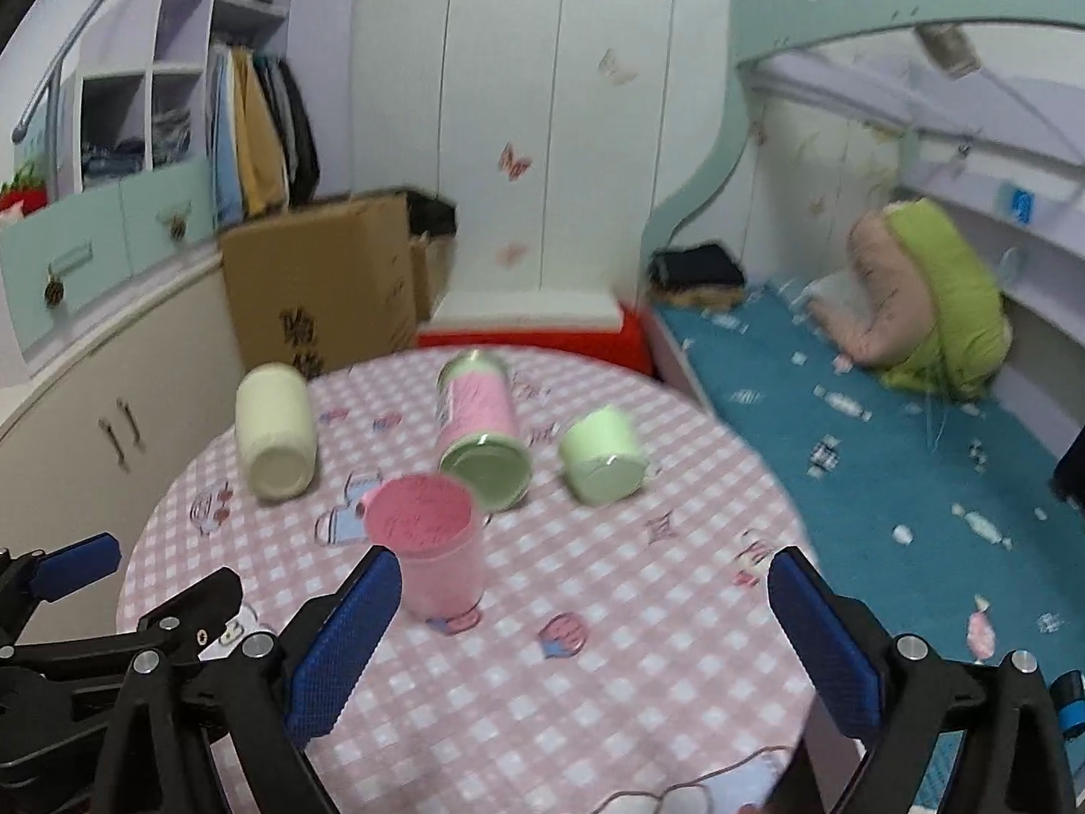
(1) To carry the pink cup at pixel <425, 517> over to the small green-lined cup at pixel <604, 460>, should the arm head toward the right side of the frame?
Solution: yes
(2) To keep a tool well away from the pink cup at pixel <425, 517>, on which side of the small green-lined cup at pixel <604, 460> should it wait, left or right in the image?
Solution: right
